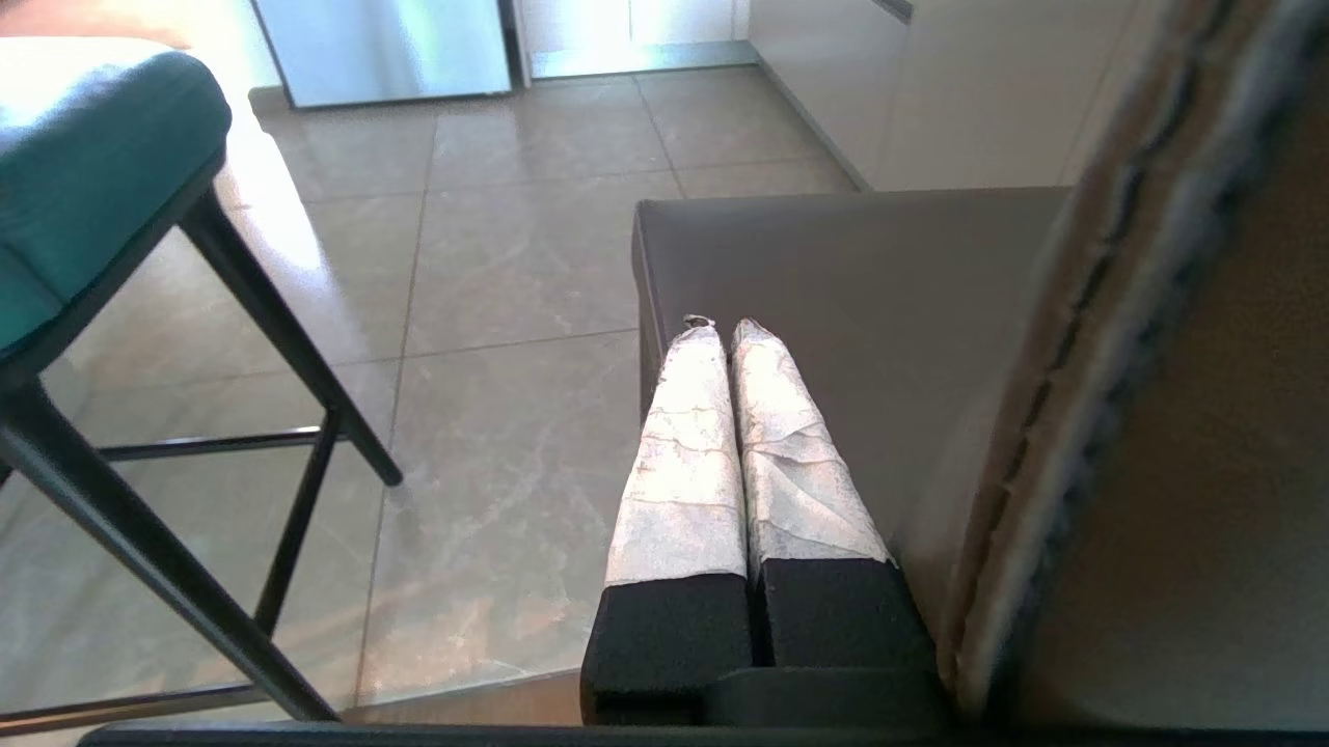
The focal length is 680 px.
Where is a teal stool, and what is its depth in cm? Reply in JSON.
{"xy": [112, 107], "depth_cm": 49.3}
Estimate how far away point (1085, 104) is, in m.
0.824
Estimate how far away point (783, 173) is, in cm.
166.0
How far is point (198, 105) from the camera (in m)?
0.579
